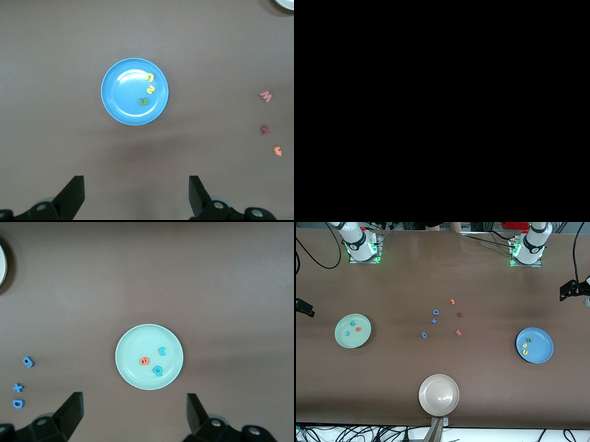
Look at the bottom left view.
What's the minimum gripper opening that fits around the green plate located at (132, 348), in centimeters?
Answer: ~19.9 cm.
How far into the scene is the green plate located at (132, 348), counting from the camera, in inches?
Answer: ~21.3 in.
